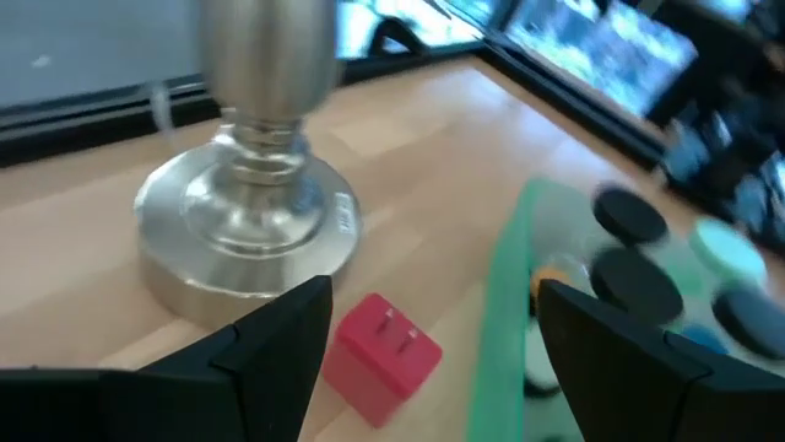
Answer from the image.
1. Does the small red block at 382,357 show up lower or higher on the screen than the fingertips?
lower
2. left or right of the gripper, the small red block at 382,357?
left
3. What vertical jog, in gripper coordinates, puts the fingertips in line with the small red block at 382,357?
down by 5.8 cm
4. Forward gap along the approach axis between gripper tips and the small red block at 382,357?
4.7 cm
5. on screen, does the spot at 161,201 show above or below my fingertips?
above
